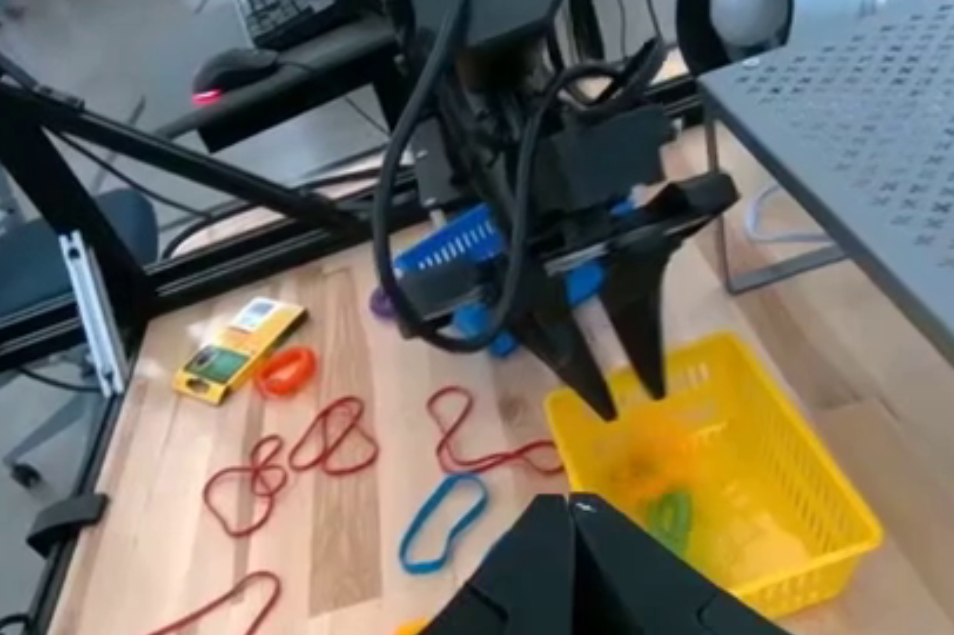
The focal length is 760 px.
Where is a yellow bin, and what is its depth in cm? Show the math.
Position in the image: (720, 445)
Edges: (625, 370), (803, 607)
Size in the image = √((803 - 625)² + (607 - 370)²) = 296 px
Actual size ≈ 15.3 cm
Distance from the camera = focal length · actual size / size in the image = 760 · 15.3 / 296 = 39.3 cm
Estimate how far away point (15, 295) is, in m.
1.66
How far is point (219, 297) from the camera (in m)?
0.75
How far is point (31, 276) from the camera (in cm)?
170.6
